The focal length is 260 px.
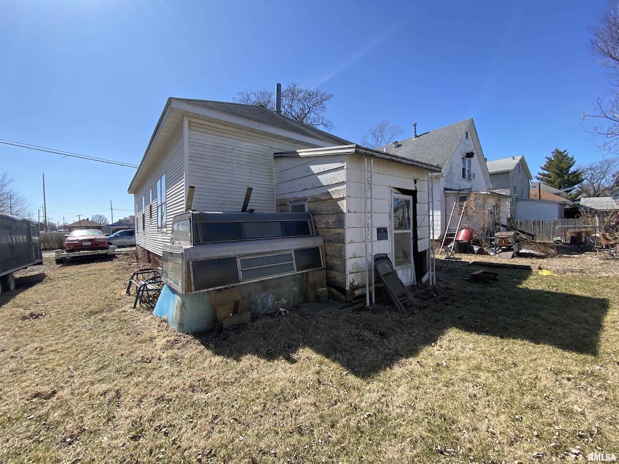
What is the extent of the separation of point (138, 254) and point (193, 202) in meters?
9.84

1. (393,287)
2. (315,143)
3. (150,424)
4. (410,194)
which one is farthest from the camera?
(315,143)

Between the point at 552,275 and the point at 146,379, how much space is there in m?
9.89

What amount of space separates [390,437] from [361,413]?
0.31 m

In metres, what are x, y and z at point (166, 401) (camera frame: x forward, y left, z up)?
(2.51, 1.40, -1.66)

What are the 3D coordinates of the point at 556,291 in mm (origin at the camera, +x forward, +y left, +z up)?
(5797, -5594, -1349)

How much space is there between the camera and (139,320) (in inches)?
181

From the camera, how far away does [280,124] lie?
7672 millimetres

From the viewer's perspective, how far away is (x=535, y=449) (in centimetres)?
188

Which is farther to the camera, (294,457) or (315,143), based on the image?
(315,143)

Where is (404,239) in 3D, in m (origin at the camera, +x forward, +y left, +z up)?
(6.11, -2.26, -0.18)

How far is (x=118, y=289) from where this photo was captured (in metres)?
6.93

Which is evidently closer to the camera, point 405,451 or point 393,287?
point 405,451

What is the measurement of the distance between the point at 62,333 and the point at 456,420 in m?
5.67

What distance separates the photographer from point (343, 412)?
2.31 m

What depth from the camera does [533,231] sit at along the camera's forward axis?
15.0m

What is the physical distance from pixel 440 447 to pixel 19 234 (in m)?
12.6

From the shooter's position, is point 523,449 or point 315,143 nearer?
point 523,449

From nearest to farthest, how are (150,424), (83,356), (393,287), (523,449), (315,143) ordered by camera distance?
(523,449) → (150,424) → (83,356) → (393,287) → (315,143)

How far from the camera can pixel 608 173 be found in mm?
36031

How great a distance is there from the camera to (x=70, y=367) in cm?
318

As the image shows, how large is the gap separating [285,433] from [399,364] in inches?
62.2

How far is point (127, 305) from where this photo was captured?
18.1 feet
